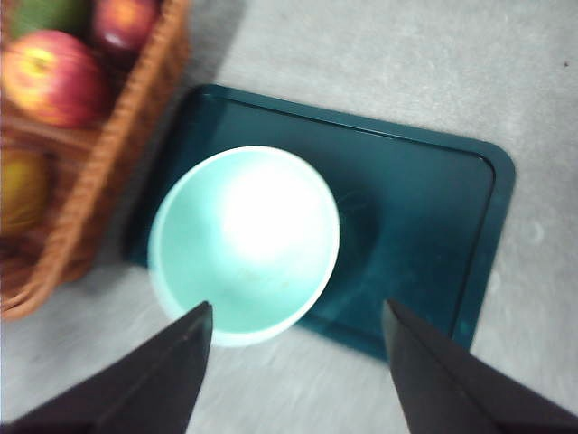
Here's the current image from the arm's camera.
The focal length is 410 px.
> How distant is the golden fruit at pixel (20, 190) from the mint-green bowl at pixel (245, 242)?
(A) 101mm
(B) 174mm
(B)
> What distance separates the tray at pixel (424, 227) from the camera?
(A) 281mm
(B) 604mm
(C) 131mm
(A)
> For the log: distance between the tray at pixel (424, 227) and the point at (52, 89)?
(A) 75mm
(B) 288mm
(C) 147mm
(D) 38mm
(B)
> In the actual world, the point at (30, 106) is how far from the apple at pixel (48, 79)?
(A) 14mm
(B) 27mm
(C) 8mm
(B)
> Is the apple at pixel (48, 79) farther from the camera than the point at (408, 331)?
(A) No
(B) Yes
(B)
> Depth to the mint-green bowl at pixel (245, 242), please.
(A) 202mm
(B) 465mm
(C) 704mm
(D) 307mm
(D)
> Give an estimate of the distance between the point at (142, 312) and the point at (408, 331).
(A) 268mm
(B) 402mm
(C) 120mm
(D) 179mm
(A)
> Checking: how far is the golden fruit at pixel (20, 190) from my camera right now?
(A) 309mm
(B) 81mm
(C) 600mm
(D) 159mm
(A)
